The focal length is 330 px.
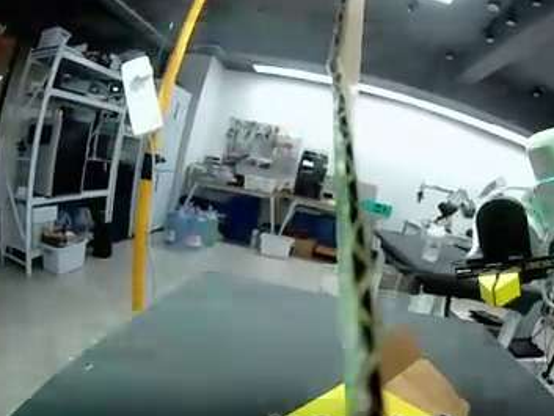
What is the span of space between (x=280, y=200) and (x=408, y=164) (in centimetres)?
197.1

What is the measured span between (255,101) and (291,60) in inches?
33.73

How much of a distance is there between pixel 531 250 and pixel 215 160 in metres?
4.759

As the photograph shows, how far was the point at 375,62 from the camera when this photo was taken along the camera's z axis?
438.7 centimetres

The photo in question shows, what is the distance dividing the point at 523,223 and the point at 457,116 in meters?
4.851

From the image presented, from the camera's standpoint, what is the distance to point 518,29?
223.8 centimetres

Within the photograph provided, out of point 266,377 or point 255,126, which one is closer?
point 266,377

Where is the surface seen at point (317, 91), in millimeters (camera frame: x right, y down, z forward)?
(545, -1801, 4891)

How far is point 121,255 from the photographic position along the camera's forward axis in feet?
10.290

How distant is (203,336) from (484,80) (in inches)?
205.36

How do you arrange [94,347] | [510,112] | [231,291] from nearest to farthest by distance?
[94,347]
[231,291]
[510,112]

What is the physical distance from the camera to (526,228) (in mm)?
315

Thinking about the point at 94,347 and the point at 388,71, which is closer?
the point at 94,347

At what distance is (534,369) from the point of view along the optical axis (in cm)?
129.7

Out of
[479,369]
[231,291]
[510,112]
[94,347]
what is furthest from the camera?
[510,112]

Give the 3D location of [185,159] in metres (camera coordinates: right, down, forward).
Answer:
(-1.307, -0.709, 4.578)

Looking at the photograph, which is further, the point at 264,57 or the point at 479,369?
the point at 264,57

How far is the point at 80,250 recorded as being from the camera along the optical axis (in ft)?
8.207

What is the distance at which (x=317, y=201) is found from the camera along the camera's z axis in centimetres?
436.1

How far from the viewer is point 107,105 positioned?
9.817 feet

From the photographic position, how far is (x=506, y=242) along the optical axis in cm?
32.8

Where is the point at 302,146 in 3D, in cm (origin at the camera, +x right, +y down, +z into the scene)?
(34.7, -91.6, 490.7)

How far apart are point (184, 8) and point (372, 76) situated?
2.818 meters
